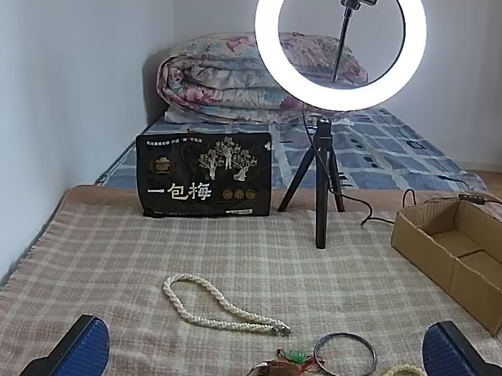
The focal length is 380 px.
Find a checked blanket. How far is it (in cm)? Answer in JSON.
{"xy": [199, 256], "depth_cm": 55.9}
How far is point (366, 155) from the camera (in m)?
1.084
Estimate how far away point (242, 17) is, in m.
1.583
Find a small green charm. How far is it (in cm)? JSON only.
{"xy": [293, 356], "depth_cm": 39.3}
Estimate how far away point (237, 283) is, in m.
0.506
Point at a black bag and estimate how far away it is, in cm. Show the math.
Location: (202, 173)
Edges: (136, 175), (272, 174)
Span in the image = √((272 − 136)² + (175 − 174)²) = 136 px
Real span ≈ 23.7 cm
Distance = focal length × real span ÷ span in the image = 380 × 23.7 ÷ 136 = 66.2 cm
